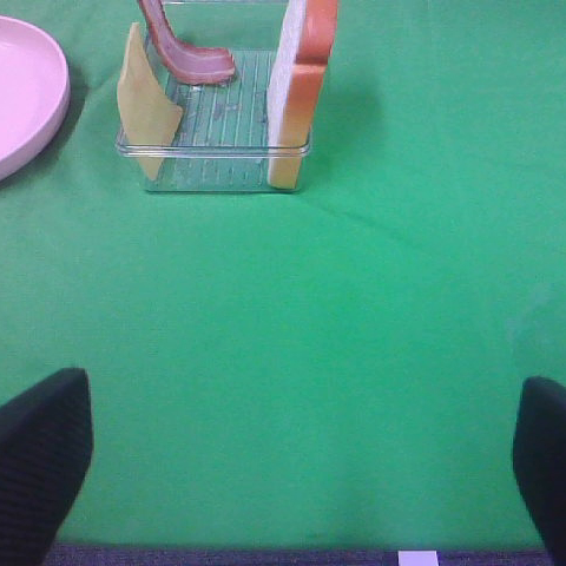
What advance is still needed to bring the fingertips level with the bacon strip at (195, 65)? about 43.3 cm
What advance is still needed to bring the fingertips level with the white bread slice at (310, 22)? about 26.6 cm
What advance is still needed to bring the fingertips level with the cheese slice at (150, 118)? about 34.3 cm
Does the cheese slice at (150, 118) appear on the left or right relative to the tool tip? left
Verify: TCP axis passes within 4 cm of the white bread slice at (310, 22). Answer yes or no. no
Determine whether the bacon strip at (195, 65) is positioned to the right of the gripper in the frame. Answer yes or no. no
